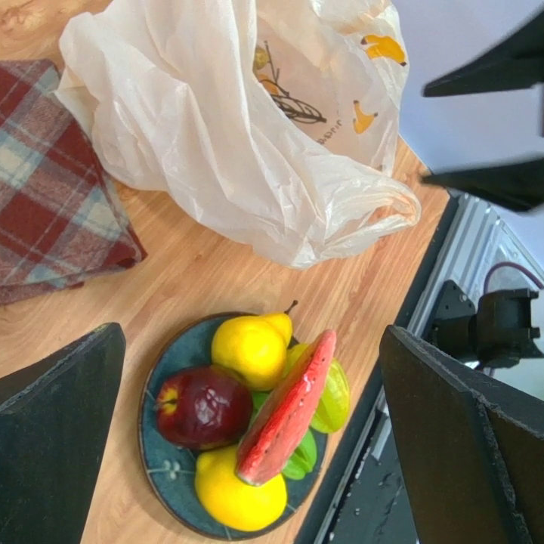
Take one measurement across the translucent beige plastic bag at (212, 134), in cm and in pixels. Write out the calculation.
Physical size ≈ 31.0 cm
Edge pixels: (88, 134), (397, 134)
Size in pixels = 397 - 88 = 309 px
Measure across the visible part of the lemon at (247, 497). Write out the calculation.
Physical size ≈ 8.9 cm
Edge pixels: (195, 463), (279, 518)
Size in pixels = sqrt((279 - 195)^2 + (518 - 463)^2) = 100 px
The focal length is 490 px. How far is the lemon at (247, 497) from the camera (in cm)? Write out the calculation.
Depth = focal length * physical size / size in pixels = 490 * 8.9 / 100 = 43.6 cm
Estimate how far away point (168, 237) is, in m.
0.509
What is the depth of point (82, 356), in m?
0.114
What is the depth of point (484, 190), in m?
0.327
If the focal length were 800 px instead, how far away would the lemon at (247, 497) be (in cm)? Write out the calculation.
Depth = focal length * physical size / size in pixels = 800 * 8.9 / 100 = 71.2 cm
